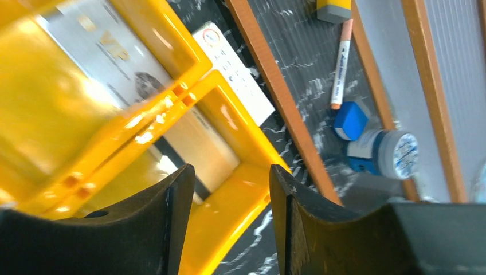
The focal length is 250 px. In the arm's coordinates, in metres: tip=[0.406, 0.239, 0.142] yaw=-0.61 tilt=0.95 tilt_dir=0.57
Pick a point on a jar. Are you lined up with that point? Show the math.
Jar: pixel (390, 155)
Spot straight below the gripper: (181, 155)
Gap right in the picture ≈ 0.238 m
Gap up in the picture ≈ -0.004 m
Picture right, in the arm's axes = (cos(yaw), sin(yaw)) = (cos(-0.61), sin(-0.61)) = (0.820, -0.573)
Picture up, in the arm's axes = (-sin(yaw), cos(yaw)) = (0.573, 0.820)
Move = gap right × picture right + gap up × picture up = 0.238 × (0.820, -0.573) + (-0.004) × (0.573, 0.820) = (0.193, -0.140) m
New position = tip + move = (0.406, 0.239) + (0.193, -0.140) = (0.599, 0.099) m
Distance to move = √(0.193² + (-0.140)²) = 0.238 m
Lined up (within 0.02 m)? 0.238 ≥ 0.02, so no
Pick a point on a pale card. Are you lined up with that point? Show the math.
Pale card: pixel (201, 144)
Spot straight below the gripper: (181, 155)
Gap right in the picture ≈ 0.021 m
Gap up in the picture ≈ 0.012 m
Picture right, in the arm's axes = (cos(yaw), sin(yaw)) = (cos(-0.61), sin(-0.61)) = (0.820, -0.573)
Picture up, in the arm's axes = (-sin(yaw), cos(yaw)) = (0.573, 0.820)
Move = gap right × picture right + gap up × picture up = 0.021 × (0.820, -0.573) + 0.012 × (0.573, 0.820) = (0.024, -0.002) m
New position = tip + move = (0.406, 0.239) + (0.024, -0.002) = (0.430, 0.237) m
Distance to move = √(0.024² + (-0.002)²) = 0.024 m
Lined up (within 0.02 m)? 0.024 ≥ 0.02, so no
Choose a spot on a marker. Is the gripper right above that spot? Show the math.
Marker: pixel (340, 63)
Spot straight below the gripper: (181, 155)
Gap right in the picture ≈ 0.208 m
Gap up in the picture ≈ 0.115 m
Picture right, in the arm's axes = (cos(yaw), sin(yaw)) = (cos(-0.61), sin(-0.61)) = (0.820, -0.573)
Picture up, in the arm's axes = (-sin(yaw), cos(yaw)) = (0.573, 0.820)
Move = gap right × picture right + gap up × picture up = 0.208 × (0.820, -0.573) + 0.115 × (0.573, 0.820) = (0.236, -0.025) m
New position = tip + move = (0.406, 0.239) + (0.236, -0.025) = (0.642, 0.214) m
Distance to move = √(0.236² + (-0.025)²) = 0.237 m
Lined up (within 0.02 m)? 0.237 ≥ 0.02, so no
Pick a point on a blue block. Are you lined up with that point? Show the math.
Blue block: pixel (351, 120)
Spot straight below the gripper: (181, 155)
Gap right in the picture ≈ 0.221 m
Gap up in the picture ≈ 0.040 m
Picture right, in the arm's axes = (cos(yaw), sin(yaw)) = (cos(-0.61), sin(-0.61)) = (0.820, -0.573)
Picture up, in the arm's axes = (-sin(yaw), cos(yaw)) = (0.573, 0.820)
Move = gap right × picture right + gap up × picture up = 0.221 × (0.820, -0.573) + 0.040 × (0.573, 0.820) = (0.204, -0.094) m
New position = tip + move = (0.406, 0.239) + (0.204, -0.094) = (0.610, 0.145) m
Distance to move = √(0.204² + (-0.094)²) = 0.225 m
Lined up (within 0.02 m)? 0.225 ≥ 0.02, so no
